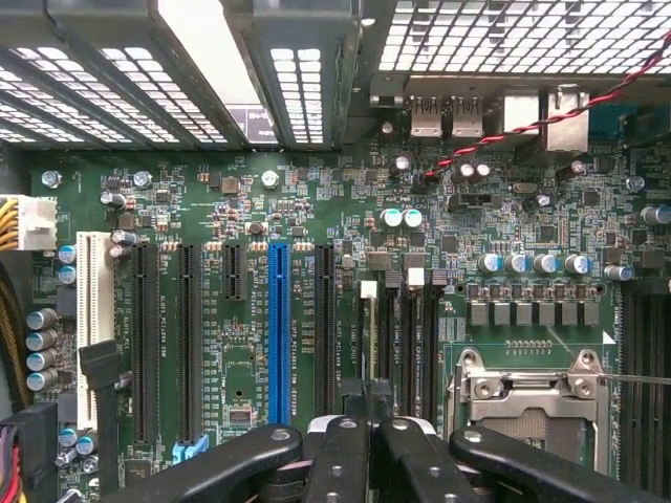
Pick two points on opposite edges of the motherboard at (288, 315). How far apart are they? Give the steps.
Physical size ~ 26.6 cm
Opposite edges: (51, 327), (620, 300)
Size in pixels = sqrt((620 - 51)**2 + (327 - 300)**2) = 570 px
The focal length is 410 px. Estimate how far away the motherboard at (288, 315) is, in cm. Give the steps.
Depth = focal length * physical size / size in pixels = 410 * 26.6 / 570 = 19.1 cm
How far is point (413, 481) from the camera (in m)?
0.077
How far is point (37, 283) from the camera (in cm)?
18.8
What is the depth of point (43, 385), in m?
0.182
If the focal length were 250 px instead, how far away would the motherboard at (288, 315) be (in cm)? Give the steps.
Depth = focal length * physical size / size in pixels = 250 * 26.6 / 570 = 11.7 cm
